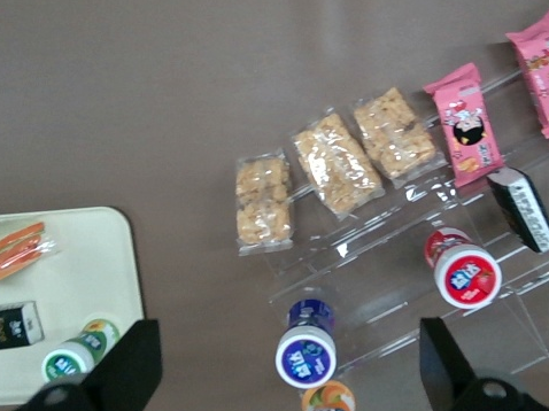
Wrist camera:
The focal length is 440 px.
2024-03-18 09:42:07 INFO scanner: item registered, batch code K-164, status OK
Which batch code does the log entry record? The log entry records the batch code K-164.
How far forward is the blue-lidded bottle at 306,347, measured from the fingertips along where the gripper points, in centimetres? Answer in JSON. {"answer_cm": 23.0}
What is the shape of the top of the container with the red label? The top of that container is circular.
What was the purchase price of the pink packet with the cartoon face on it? The purchase price cannot be determined from the photo.
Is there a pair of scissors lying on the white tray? No, there is not.
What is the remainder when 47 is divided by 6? The remainder is 5.
